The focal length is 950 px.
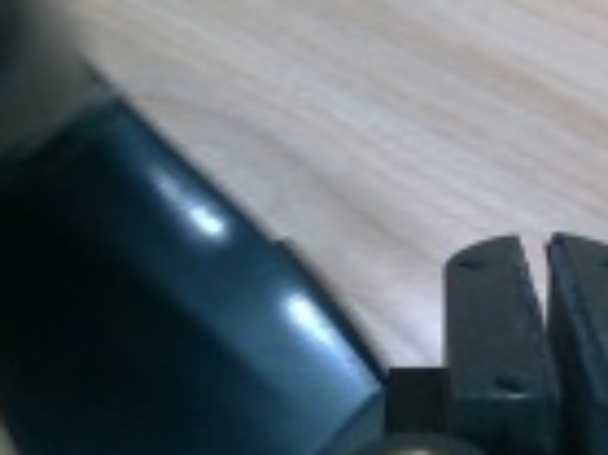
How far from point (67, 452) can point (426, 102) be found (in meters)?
0.082

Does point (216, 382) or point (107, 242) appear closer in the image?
point (216, 382)

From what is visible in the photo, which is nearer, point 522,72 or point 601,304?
point 601,304

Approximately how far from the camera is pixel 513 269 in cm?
9.6

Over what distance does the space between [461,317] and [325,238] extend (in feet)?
0.242

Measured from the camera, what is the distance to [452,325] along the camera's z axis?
8.5 centimetres

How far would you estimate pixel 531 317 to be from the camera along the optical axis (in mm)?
86

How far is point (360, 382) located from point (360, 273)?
34mm

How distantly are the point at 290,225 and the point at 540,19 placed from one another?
0.059 meters

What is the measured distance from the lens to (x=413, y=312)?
14.5 centimetres

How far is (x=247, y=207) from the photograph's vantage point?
16.7 centimetres

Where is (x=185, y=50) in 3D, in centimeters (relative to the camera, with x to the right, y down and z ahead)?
(-2.2, -3.4, 19.2)

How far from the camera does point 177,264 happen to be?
0.487 ft

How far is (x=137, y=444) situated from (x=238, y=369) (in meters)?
0.017

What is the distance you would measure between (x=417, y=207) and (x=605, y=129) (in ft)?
0.112

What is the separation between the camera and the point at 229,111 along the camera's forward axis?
0.181m

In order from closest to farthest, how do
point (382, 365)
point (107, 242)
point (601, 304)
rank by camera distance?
point (601, 304)
point (382, 365)
point (107, 242)

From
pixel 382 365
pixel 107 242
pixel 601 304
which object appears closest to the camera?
pixel 601 304

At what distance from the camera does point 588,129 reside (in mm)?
156

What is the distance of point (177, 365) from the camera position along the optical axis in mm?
137

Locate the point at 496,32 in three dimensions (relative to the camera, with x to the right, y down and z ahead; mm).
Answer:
(36, -36, 172)

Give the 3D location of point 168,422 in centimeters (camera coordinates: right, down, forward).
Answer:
(-1.8, 2.6, 13.2)
